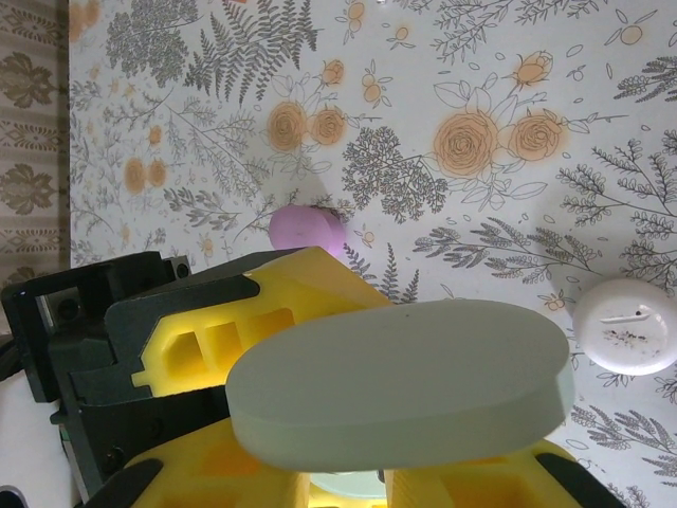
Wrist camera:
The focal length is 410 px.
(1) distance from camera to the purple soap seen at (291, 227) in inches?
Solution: The purple soap seen at (291, 227) is at a depth of 12.0in.
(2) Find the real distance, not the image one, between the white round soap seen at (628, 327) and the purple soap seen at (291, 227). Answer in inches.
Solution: From the white round soap seen at (628, 327) to the purple soap seen at (291, 227) it is 8.4in.
